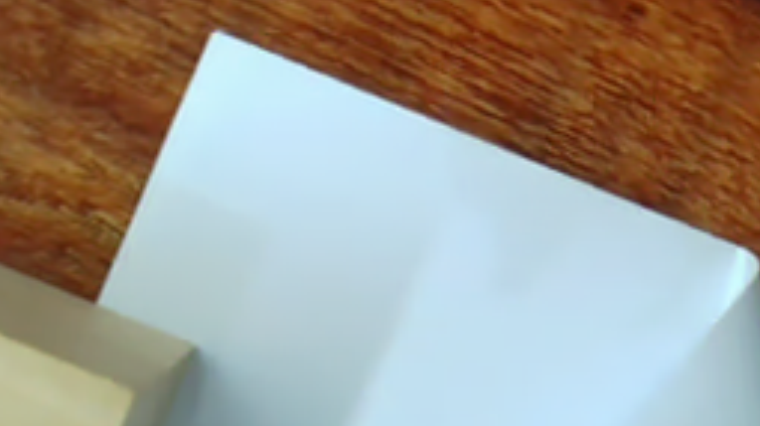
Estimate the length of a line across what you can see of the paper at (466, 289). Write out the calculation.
Real span ~ 15.9 cm
Endpoints: (138, 321), (755, 261)
Span in the image = sqrt((755 - 138)**2 + (321 - 261)**2) = 620 px
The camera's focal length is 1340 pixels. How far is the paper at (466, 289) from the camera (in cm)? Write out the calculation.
Depth = focal length * real span / span in the image = 1340 * 15.9 / 620 = 34.4 cm
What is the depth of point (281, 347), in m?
0.344
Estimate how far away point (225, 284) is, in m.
0.344
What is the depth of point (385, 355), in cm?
34.4
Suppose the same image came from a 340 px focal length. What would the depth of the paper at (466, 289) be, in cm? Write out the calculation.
Depth = focal length * real span / span in the image = 340 * 15.9 / 620 = 8.7 cm
